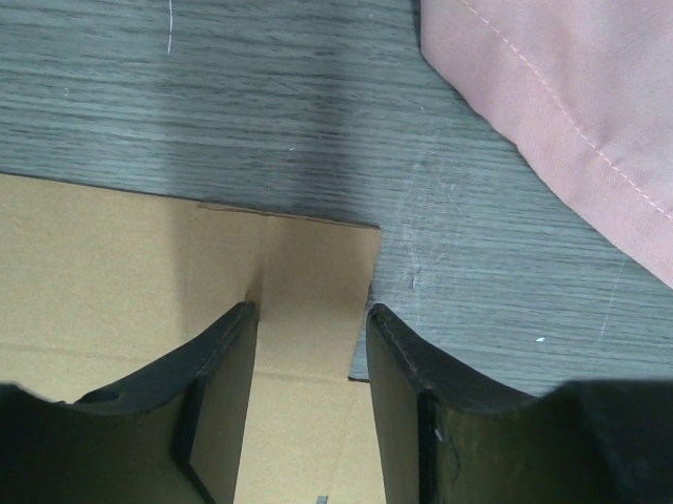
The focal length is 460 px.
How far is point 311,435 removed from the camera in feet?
0.572

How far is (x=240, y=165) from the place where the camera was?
13.4 cm

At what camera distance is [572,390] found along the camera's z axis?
0.037 metres

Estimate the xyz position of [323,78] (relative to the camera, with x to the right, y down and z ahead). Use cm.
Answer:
(-0.4, -4.8, 12.7)

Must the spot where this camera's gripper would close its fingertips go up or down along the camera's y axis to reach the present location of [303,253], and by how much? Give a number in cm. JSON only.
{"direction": "up", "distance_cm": 1.9}

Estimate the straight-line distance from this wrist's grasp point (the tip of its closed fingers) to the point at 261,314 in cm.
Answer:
1.6

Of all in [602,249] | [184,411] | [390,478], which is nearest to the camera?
[184,411]

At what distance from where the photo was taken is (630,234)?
0.482 feet

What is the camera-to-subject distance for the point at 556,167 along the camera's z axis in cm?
13.8

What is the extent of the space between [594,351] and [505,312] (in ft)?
0.134

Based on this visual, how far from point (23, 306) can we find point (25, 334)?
1.1 centimetres

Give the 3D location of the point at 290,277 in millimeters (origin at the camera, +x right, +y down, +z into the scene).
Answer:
(-15, 8, 148)

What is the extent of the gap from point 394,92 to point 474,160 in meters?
0.032

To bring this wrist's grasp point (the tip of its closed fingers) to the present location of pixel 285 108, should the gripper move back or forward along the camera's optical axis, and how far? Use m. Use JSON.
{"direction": "back", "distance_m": 0.020}

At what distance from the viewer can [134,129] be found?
0.419 feet

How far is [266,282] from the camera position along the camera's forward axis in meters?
0.148

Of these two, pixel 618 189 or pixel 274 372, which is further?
pixel 274 372

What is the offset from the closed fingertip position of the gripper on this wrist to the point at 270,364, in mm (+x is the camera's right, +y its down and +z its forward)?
(-14, 20, 12)

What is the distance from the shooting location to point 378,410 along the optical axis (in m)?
0.121

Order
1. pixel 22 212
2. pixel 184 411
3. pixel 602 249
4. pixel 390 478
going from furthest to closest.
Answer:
pixel 602 249 → pixel 22 212 → pixel 390 478 → pixel 184 411

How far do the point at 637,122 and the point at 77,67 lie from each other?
157mm

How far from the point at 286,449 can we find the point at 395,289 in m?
0.079

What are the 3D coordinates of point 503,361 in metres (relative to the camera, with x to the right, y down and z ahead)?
(0.061, 0.040, 0.169)

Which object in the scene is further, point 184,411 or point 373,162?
point 373,162

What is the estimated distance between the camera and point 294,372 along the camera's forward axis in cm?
16.2

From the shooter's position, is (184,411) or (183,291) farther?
(183,291)

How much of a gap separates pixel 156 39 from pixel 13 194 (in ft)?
0.209
